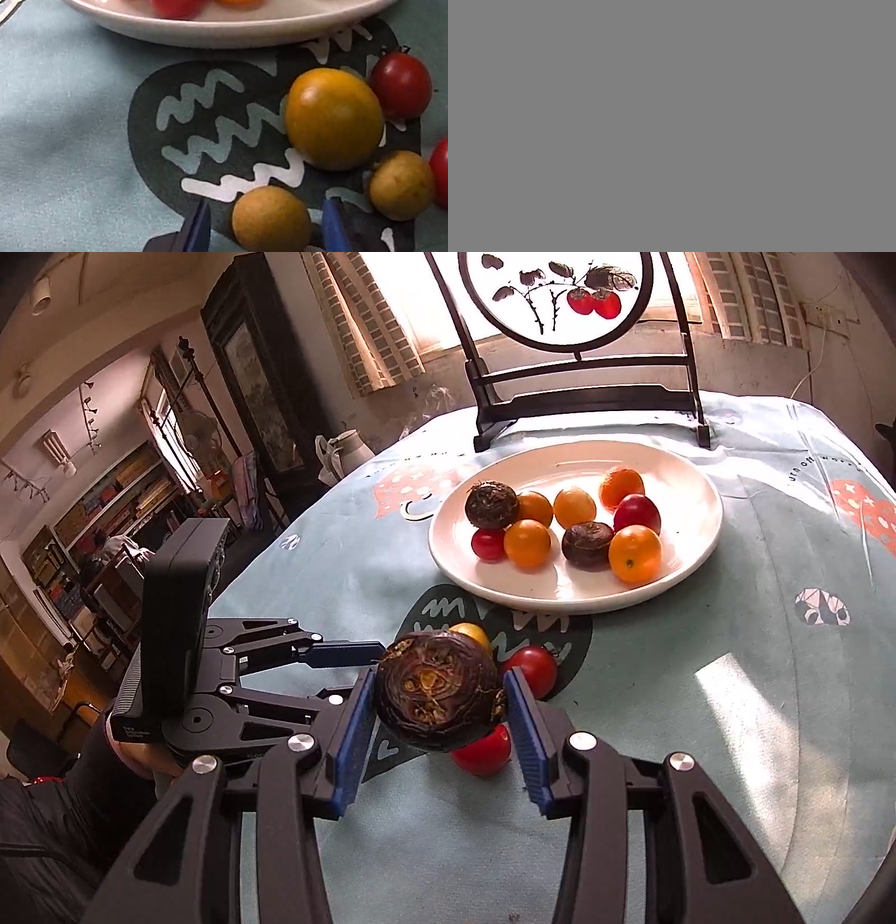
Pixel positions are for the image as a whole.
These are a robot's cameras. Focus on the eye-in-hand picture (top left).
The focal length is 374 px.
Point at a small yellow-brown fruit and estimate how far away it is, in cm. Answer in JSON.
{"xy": [272, 222], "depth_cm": 11.7}
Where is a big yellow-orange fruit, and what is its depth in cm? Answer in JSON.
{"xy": [335, 117], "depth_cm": 13.4}
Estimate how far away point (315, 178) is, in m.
0.150
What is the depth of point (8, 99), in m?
0.161
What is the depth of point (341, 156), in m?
0.136
